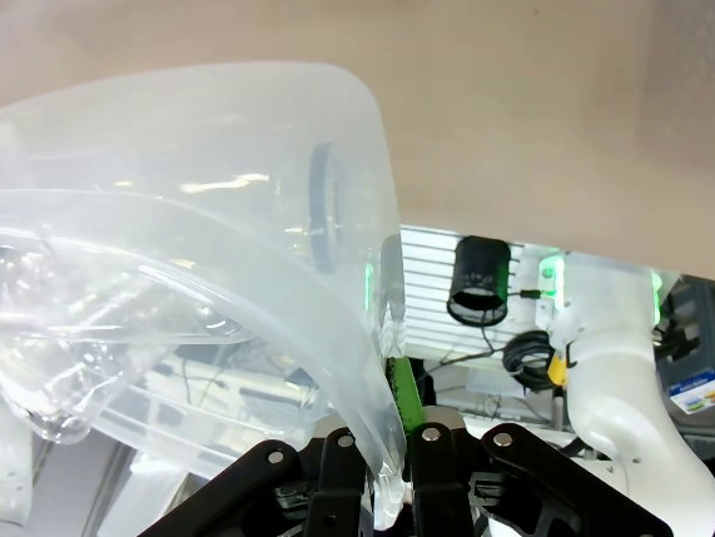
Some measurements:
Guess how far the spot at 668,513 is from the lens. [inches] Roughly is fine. 12 in.
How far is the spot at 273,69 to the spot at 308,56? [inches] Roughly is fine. 1 in.
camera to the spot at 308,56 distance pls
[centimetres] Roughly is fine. 32 cm.
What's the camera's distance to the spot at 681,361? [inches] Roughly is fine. 52 in.
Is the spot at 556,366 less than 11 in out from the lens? No.
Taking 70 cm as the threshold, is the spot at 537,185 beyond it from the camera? No.
